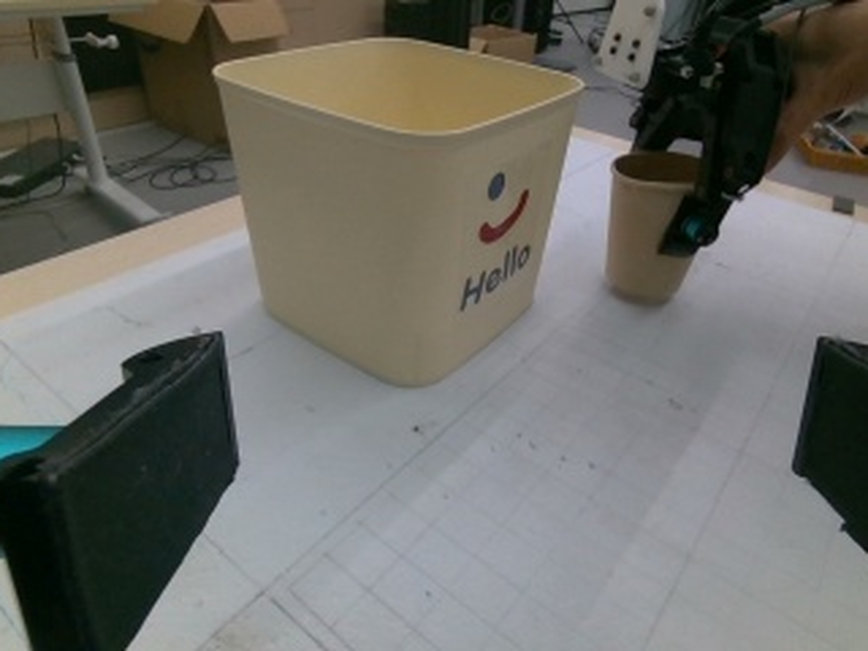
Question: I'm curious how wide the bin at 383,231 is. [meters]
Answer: about 0.177 m

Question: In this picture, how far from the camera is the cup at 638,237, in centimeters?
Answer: about 38.9 cm

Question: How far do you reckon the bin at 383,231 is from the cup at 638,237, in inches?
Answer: about 7.6 in

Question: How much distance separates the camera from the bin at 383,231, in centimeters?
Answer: about 27.5 cm

